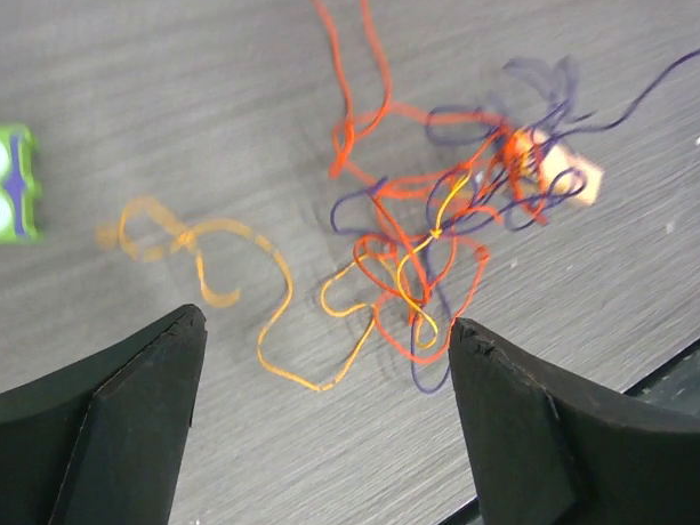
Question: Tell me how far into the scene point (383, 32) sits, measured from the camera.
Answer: Roughly 293 millimetres from the viewpoint.

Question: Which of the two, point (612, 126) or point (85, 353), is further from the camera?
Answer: Point (612, 126) lies farther out.

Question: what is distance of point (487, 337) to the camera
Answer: About 118 millimetres.

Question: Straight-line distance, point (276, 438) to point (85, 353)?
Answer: About 107 millimetres.

